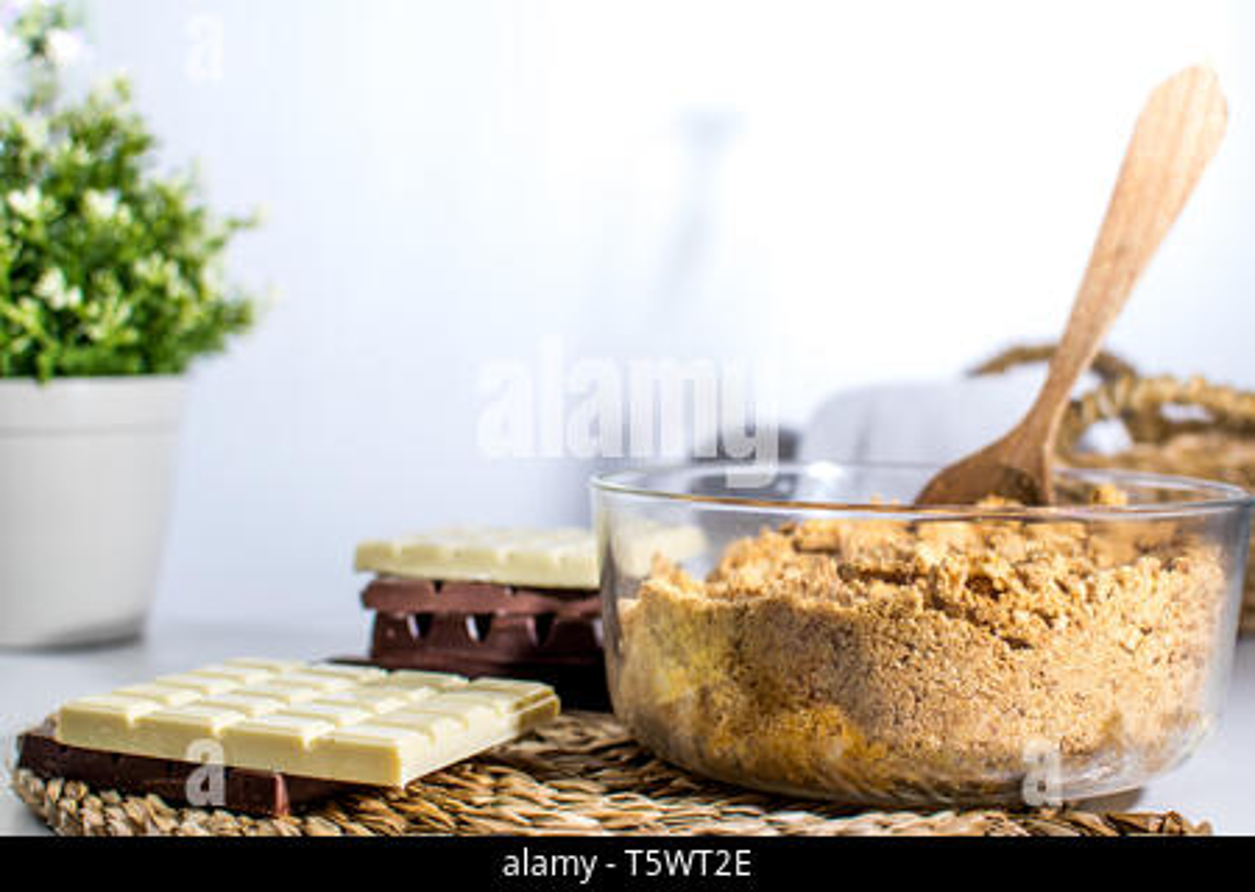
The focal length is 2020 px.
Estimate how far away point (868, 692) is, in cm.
52.7
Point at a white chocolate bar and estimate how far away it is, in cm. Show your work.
Pixel: (308, 717)
Edge pixels: (57, 723), (553, 712)
Apparent span = √((553 − 57)² + (723 − 712)²) = 496 px
Physical span ≈ 13.7 cm
Distance = focal length × physical span / apparent span = 2020 × 13.7 / 496 = 55.8 cm
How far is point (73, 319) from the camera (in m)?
0.776
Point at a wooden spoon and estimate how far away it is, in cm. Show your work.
Pixel: (1103, 285)
Edge pixels: (969, 503), (1214, 73)
Apparent span = √((1214 − 969)² + (503 − 73)²) = 495 px
Physical span ≈ 15.6 cm
Distance = focal length × physical span / apparent span = 2020 × 15.6 / 495 = 63.7 cm
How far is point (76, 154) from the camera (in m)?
0.775
